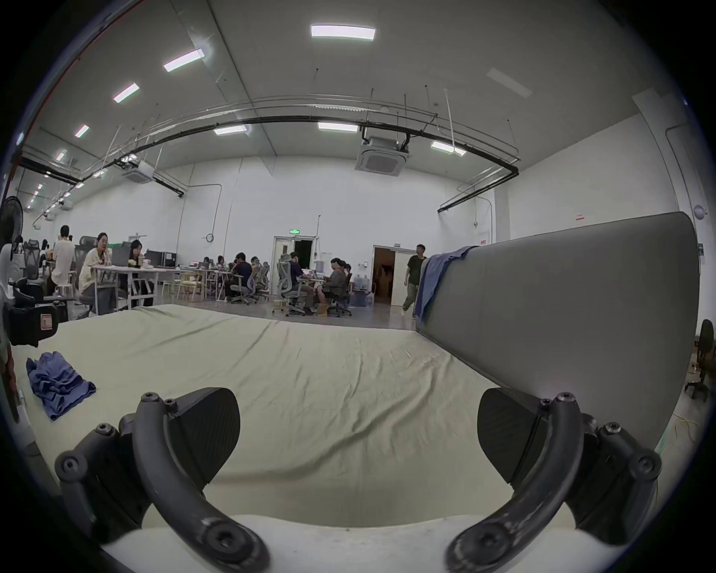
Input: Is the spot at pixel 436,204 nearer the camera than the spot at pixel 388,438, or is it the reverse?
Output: spot at pixel 388,438
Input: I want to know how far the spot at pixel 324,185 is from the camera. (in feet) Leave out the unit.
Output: 23.2
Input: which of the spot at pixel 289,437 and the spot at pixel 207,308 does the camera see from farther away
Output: spot at pixel 207,308
